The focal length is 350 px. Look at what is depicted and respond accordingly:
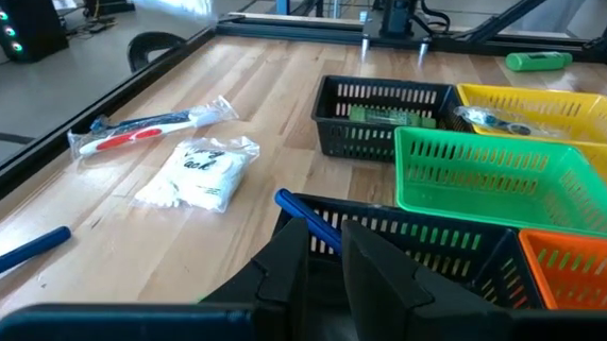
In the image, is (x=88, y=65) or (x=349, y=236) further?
(x=88, y=65)

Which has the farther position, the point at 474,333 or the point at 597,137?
the point at 597,137

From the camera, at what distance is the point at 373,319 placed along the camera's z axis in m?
0.08

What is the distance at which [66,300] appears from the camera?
23.5 cm

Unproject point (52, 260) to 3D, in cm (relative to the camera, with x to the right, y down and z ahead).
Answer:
(-19.7, 7.1, 26.1)

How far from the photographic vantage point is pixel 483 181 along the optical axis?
0.33 meters

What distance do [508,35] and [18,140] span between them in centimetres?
222.1

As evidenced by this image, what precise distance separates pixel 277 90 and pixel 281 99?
2.9cm

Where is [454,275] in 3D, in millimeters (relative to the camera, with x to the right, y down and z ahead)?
(108, 75, 247)

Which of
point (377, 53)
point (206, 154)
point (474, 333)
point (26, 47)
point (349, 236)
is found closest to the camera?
point (474, 333)

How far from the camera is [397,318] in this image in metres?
0.06

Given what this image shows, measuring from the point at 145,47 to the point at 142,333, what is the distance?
2.071 ft

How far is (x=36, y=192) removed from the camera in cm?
32.3

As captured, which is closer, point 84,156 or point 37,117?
point 84,156

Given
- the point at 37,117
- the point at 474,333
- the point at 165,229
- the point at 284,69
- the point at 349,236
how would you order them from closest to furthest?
the point at 474,333 < the point at 349,236 < the point at 165,229 < the point at 284,69 < the point at 37,117

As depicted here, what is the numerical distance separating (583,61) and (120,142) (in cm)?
74.2

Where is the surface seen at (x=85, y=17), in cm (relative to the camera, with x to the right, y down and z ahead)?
(-209.4, -147.0, 327.3)

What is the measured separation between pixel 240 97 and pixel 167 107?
10.0cm

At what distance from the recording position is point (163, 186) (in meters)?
0.30

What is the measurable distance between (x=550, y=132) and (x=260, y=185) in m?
0.31

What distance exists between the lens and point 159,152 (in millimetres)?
379

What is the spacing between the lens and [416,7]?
0.64 meters

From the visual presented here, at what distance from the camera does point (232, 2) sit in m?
3.32
